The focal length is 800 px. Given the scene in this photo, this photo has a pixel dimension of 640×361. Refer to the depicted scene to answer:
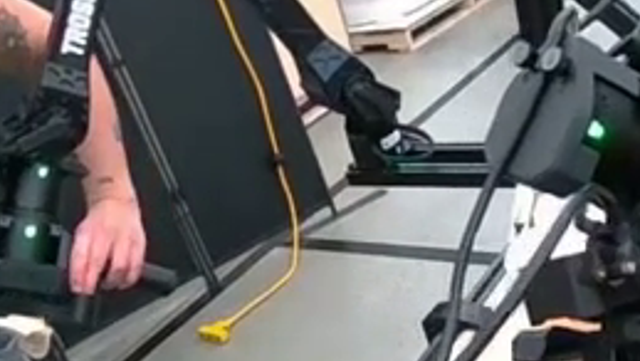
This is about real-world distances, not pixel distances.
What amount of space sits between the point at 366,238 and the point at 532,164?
2328 mm

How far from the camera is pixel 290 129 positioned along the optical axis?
2861mm

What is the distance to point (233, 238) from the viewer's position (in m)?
2.829

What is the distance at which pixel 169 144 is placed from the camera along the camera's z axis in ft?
8.669

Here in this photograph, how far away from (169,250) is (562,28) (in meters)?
2.398

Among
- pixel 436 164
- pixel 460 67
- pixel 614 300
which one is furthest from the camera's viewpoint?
pixel 460 67

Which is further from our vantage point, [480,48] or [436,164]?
[480,48]

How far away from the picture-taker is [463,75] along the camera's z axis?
3.705 m

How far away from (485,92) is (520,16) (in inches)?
109.39

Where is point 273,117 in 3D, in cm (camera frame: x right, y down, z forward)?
(-15.4, -20.8, 281.4)

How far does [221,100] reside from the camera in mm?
2708

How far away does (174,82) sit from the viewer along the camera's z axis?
102.68 inches

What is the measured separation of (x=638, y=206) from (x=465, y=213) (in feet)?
7.407

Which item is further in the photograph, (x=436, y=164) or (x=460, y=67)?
(x=460, y=67)

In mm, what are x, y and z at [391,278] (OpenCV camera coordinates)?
(220, 297, 2405)

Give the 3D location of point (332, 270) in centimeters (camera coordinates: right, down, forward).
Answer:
(4.3, 29.4, 257.9)

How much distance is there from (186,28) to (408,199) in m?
0.952

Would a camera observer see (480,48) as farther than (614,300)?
Yes

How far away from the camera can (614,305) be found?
1.236 ft

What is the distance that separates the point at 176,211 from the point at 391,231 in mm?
712

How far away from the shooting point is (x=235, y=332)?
241.2 centimetres

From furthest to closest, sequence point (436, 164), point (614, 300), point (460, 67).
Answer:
point (460, 67) > point (436, 164) > point (614, 300)

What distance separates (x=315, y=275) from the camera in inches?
101.64
